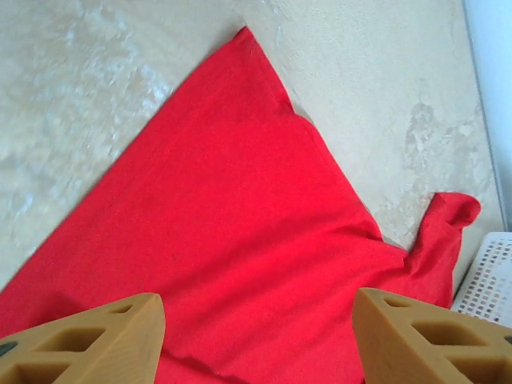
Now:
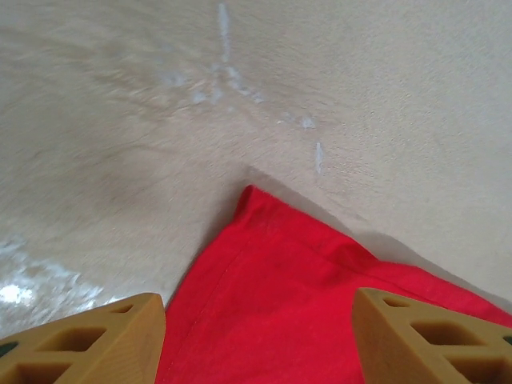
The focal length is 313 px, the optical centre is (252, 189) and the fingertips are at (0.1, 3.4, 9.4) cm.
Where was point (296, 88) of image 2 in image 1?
out of view
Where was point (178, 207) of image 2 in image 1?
[200, 22]
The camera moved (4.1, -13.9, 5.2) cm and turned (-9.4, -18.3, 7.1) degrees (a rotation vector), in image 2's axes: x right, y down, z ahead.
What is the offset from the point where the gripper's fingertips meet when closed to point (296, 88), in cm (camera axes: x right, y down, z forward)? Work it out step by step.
Match in image 1: out of view, so can't triangulate
Depth by eye ≈ 12.4 cm
Right of the camera = (x - centre x) * depth / focal length = (296 - 252) * 12.4 / 313 = 1.7 cm
Down from the camera = (y - centre y) * depth / focal length = (88 - 189) * 12.4 / 313 = -4.0 cm
From the fingertips = (right, down, depth) - fingertips = (1.7, -4.0, 12.4) - (0.1, 3.4, 9.4) = (1.6, -7.4, 3.0) cm
Is that point where the fingertips would close? no
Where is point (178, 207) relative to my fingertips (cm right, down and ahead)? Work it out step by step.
Match in image 1: (200, 22)
Lens distortion: small
Corrected for the turn = (200, 22) rotated by (9.4, 18.3, -7.1) degrees = (275, -46)
Shift in y = -46 - 207 = -253 px
Pixels from centre = -46 - 189 = -235 px
Depth = (focal length * move down - pixels from centre * move ahead) / shift = (313 * (-13.9) - (-235) * 5.2) / (-253) = (-4350.7 - (-1222)) / (-253) = -3128.7 / (-253) = 12.4 cm
Right of the camera = (x - centre x) * depth / focal length = (178 - 252) * 12.4 / 313 = -2.9 cm
Down from the camera = (y - centre y) * depth / focal length = (207 - 189) * 12.4 / 313 = 0.7 cm
From the fingertips = (right, down, depth) - fingertips = (-2.9, 0.7, 12.4) - (0.1, 3.4, 9.4) = (-3.0, -2.7, 3.0) cm
Is that point where the fingertips would close? no
